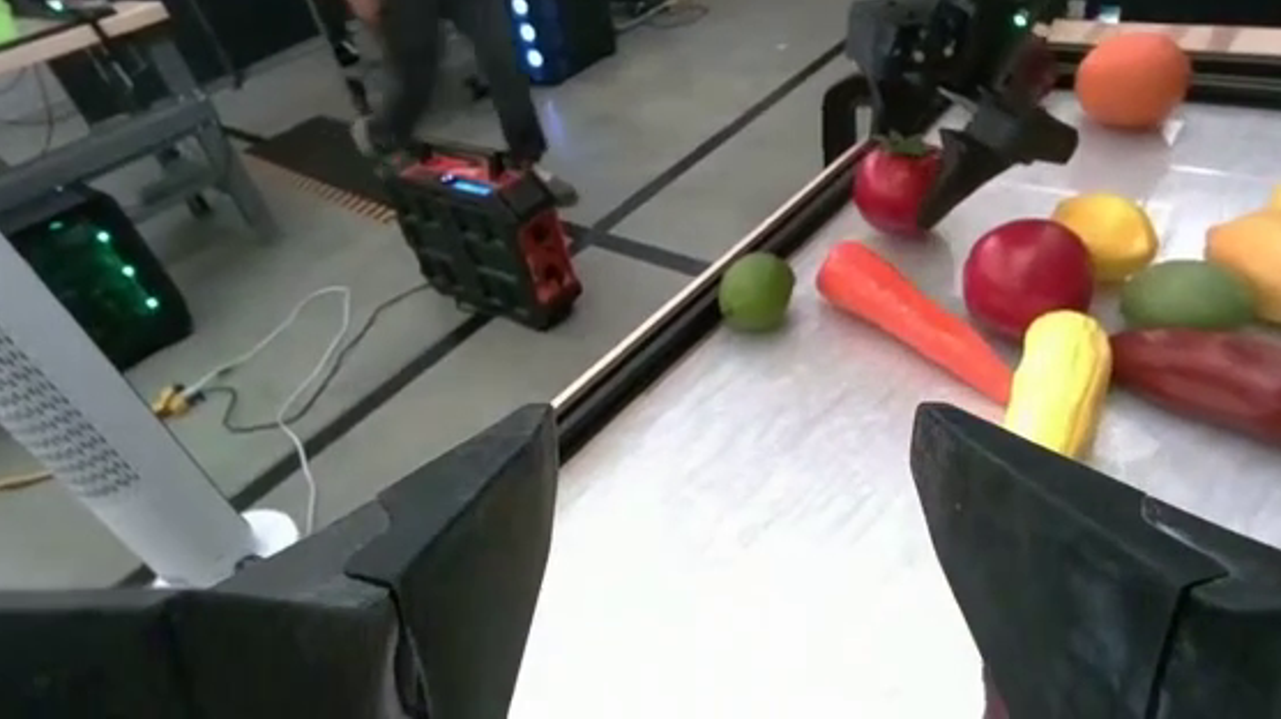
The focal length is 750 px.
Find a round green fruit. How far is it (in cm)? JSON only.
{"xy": [759, 279], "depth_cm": 46.9}
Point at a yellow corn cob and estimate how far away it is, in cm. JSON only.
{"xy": [1060, 376], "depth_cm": 35.9}
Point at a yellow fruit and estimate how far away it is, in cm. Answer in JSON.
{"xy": [1275, 247], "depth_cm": 39.1}
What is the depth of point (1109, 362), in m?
0.368
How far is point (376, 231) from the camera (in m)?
2.555
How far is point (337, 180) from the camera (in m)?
2.968
